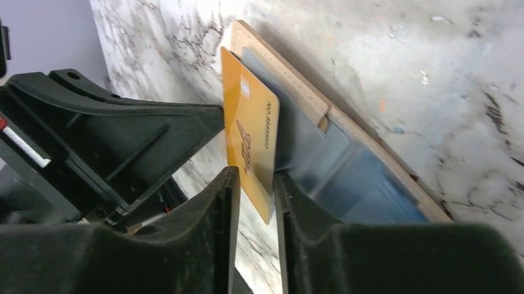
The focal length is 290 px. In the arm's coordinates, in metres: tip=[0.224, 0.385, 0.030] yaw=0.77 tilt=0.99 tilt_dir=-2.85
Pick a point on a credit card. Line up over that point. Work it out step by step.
Credit card: pixel (252, 133)
Where the gripper would land: (255, 172)
Error right in the picture ~ -0.001 m
Error up in the picture ~ 0.022 m
Picture right, in the arm's axes = (cos(yaw), sin(yaw)) = (cos(0.77), sin(0.77)) = (0.718, 0.696)
Picture up, in the arm's axes = (-sin(yaw), cos(yaw)) = (-0.696, 0.718)
Move = error right * picture right + error up * picture up = -0.001 * (0.718, 0.696) + 0.022 * (-0.696, 0.718) = (-0.016, 0.015) m
Target = tip + move = (0.224, 0.385) + (-0.016, 0.015) = (0.208, 0.400) m
Length of the move = sqrt((-0.016)**2 + 0.015**2) = 0.022 m
Lined up to begin with (within 0.02 m)? 0.022 >= 0.02, so no
